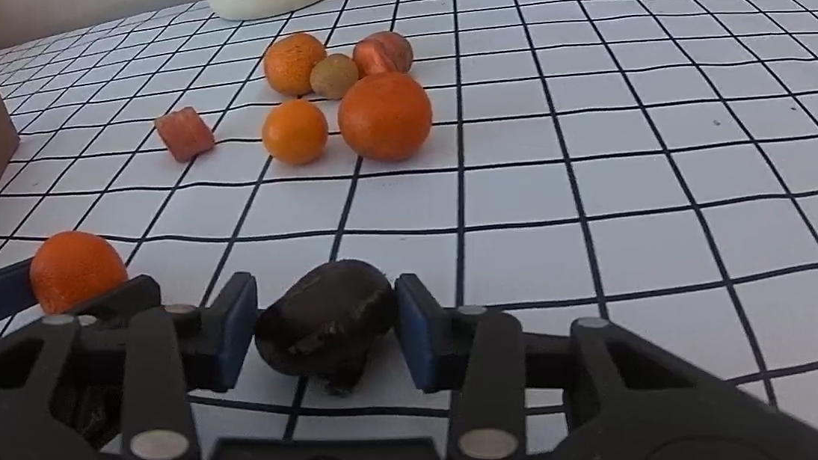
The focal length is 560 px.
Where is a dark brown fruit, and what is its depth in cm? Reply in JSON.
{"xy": [325, 323], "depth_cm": 12.2}
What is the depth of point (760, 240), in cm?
15.4
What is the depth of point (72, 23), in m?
0.680
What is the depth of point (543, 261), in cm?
17.9
